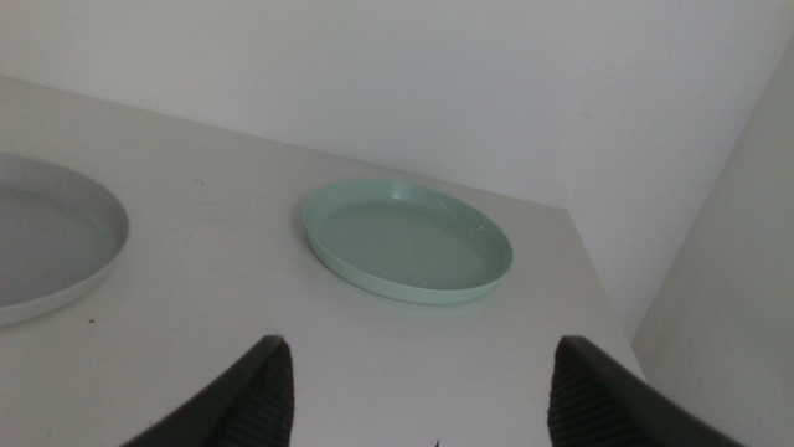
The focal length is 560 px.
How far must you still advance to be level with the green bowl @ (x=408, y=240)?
14.8 in
